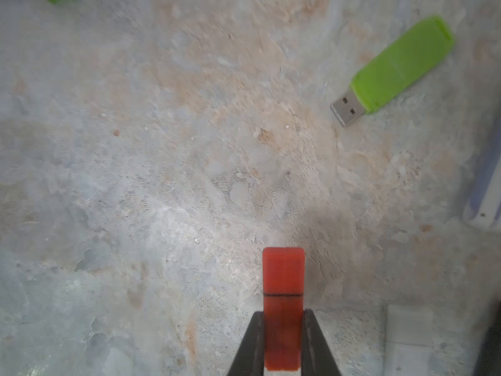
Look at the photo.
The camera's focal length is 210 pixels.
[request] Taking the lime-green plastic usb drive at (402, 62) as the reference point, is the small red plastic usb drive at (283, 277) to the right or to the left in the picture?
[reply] left
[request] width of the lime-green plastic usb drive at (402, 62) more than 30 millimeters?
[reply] no
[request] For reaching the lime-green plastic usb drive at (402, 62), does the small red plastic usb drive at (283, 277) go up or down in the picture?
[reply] up
